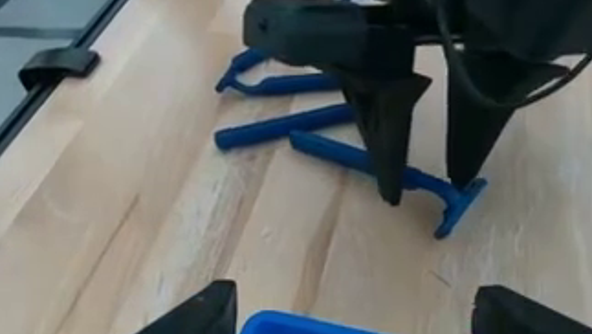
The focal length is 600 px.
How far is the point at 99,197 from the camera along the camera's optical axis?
0.346m

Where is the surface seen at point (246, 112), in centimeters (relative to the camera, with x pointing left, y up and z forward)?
(3.2, 3.4, 38.3)

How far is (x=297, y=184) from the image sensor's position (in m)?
0.331

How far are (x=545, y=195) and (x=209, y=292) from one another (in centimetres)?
24.8

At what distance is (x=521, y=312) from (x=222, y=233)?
237 millimetres

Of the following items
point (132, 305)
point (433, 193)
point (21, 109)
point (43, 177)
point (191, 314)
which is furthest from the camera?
point (21, 109)

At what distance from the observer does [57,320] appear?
28.7 cm

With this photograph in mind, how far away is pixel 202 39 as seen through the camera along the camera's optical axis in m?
0.454

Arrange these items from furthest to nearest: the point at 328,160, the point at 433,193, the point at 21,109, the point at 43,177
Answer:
the point at 21,109
the point at 43,177
the point at 328,160
the point at 433,193

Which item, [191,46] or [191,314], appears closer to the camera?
[191,314]

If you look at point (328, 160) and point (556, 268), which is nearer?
point (556, 268)

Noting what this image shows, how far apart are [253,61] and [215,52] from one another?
0.037m

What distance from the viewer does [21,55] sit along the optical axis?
212.0 cm

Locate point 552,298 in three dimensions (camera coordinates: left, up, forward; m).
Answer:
(-0.114, -0.058, 0.260)

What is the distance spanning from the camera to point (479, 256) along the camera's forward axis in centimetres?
28.2

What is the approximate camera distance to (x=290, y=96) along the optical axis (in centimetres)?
38.9

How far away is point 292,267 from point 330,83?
0.465 feet

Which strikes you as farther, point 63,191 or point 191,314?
point 63,191

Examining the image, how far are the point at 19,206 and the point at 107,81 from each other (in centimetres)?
12.1

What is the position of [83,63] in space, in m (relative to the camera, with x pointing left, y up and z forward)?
(0.157, 0.076, 0.440)

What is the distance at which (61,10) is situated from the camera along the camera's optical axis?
7.674 ft

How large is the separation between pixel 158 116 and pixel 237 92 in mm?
55

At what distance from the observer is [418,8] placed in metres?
0.244
